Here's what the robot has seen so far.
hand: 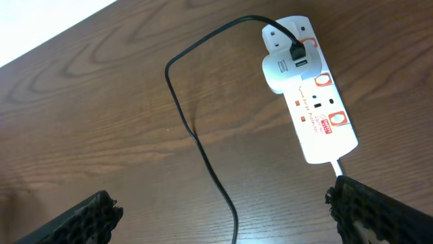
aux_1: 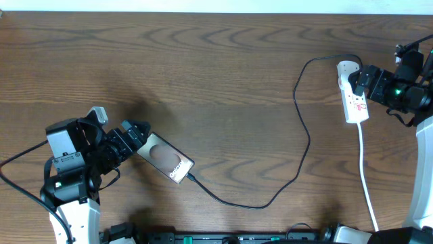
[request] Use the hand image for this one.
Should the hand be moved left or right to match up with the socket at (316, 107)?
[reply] Right.
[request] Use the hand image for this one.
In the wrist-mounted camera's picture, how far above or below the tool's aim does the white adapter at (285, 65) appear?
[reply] Up 2.1 cm.
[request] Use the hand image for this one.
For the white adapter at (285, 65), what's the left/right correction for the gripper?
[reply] Right 8.6 cm.
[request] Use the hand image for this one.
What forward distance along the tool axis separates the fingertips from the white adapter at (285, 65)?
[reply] 20.2 cm.
